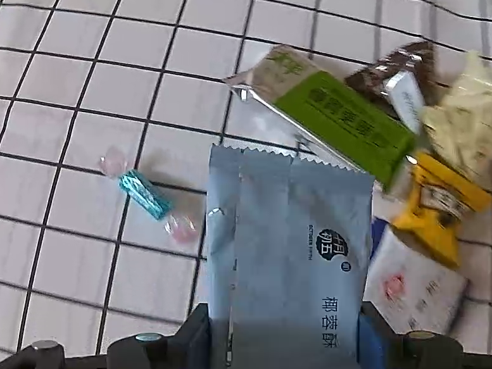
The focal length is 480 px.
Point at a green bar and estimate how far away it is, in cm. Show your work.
Pixel: (340, 108)
Opposite edges: (256, 64), (403, 159)
Size in the image = sqrt((403 - 256)^2 + (159 - 64)^2) = 175 px
Physical size ≈ 10.6 cm
Depth = focal length * physical size / size in the image = 480 * 10.6 / 175 = 29.1 cm
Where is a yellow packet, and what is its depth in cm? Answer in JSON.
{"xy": [442, 203], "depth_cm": 27.0}
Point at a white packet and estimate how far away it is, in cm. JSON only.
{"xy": [416, 293], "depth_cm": 25.7}
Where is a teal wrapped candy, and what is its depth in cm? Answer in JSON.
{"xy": [144, 193], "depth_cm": 25.7}
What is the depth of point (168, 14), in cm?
30.3
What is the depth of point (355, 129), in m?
0.279
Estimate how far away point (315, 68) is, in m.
0.286
